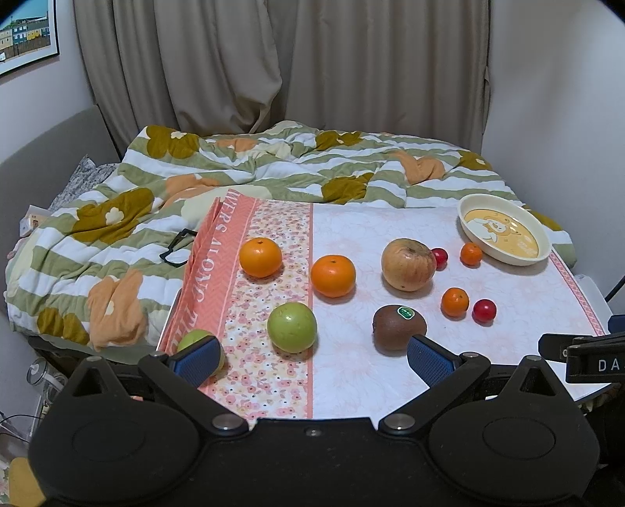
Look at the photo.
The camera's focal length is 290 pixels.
- Which way does the green apple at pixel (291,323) slide in the picture if it's pulled away from the kiwi, right or left?
- Left.
- The gripper is over the kiwi and must go to the green apple. Which way across the image should it move, right or left?
- Left.
